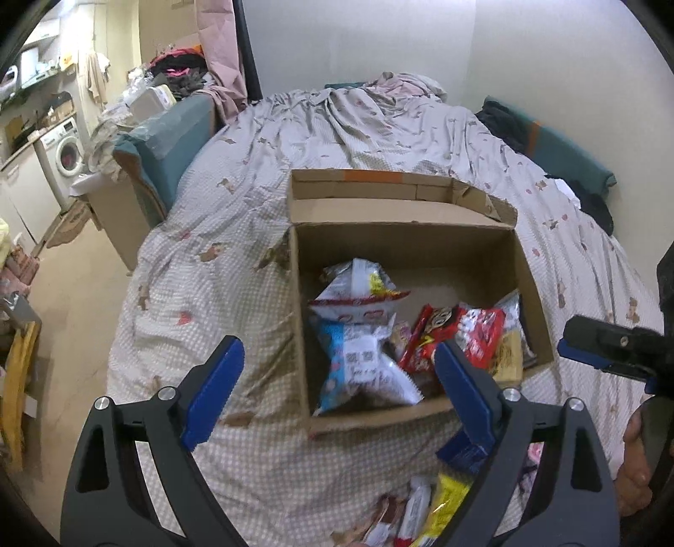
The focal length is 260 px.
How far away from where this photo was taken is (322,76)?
1.21 metres

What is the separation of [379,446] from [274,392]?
5.00 inches

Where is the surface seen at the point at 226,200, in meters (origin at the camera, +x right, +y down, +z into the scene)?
(-0.218, -0.135, 0.462)

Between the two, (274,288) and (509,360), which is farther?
(274,288)

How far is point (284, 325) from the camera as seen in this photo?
297 millimetres

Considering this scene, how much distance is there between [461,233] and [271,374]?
27.4 centimetres

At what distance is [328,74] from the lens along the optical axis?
120.6cm

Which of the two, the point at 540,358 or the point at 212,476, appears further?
the point at 540,358

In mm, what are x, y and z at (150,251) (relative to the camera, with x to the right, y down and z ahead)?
(-329, -33, 368)

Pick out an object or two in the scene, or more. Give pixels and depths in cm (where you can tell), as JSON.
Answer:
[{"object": "red bag", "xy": [480, 333], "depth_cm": 23.6}, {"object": "floor", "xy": [80, 303]}, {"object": "white-blue bag", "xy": [362, 362], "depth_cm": 21.8}, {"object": "checked bedspread", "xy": [236, 261], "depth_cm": 37.5}, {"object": "washing machine", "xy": [63, 152]}, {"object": "teal cushion", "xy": [173, 139], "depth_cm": 38.4}]

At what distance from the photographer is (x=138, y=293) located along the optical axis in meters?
0.34

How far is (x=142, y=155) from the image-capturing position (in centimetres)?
31.0

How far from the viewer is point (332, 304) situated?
244 mm

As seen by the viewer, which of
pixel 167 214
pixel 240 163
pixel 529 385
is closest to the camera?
pixel 529 385

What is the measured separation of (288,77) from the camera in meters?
1.17

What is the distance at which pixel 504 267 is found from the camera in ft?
0.99

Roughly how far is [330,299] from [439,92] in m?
1.62

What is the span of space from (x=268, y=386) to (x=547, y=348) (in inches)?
12.91
